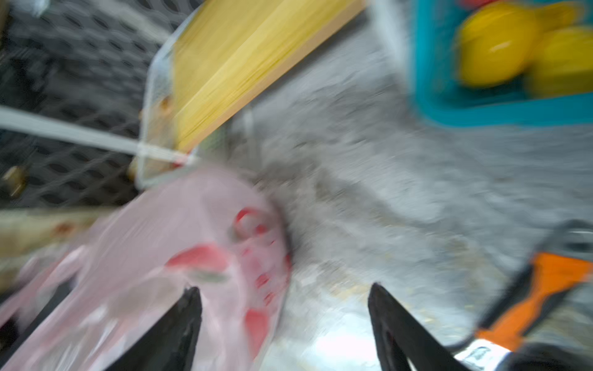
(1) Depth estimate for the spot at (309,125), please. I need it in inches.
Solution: Approximately 14.2 in.
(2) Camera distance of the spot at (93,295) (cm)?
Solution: 16.8 cm, roughly.
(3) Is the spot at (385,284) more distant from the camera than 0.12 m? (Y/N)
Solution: Y
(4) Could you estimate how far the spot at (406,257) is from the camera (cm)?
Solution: The spot at (406,257) sits about 24.7 cm away.
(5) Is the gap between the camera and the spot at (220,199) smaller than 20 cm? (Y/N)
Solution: N
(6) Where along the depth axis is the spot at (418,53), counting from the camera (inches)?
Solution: Maybe 6.9 in.
